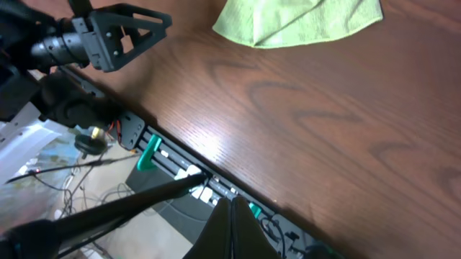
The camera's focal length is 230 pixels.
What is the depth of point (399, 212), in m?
0.363
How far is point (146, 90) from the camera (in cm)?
51.4
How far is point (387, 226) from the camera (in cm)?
36.7
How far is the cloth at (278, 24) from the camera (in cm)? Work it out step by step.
Actual span ~ 28.0 cm
Edge pixels: (215, 24), (370, 24)
Span in the image = 370 - 215 = 155 px
Distance from the camera = focal length * actual span / span in the image = 230 * 28.0 / 155 = 41.5 cm
